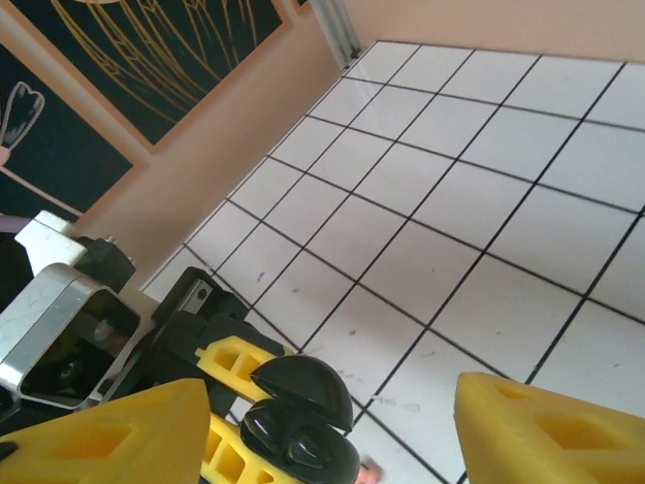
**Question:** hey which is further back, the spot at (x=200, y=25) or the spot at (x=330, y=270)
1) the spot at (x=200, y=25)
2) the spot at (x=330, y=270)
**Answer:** 1

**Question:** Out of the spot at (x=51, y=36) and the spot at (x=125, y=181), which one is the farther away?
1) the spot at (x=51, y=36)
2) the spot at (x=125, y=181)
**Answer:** 2

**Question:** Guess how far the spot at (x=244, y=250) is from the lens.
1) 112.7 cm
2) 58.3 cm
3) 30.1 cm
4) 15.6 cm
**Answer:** 2

